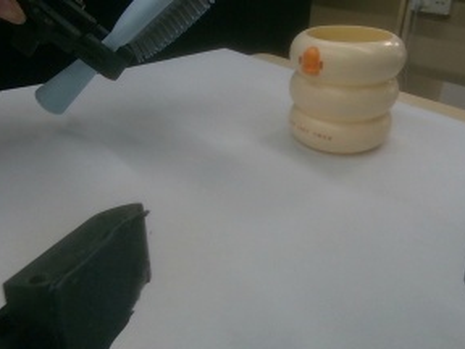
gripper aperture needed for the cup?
0.096 m
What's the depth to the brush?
0.301 m
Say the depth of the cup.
0.279 m
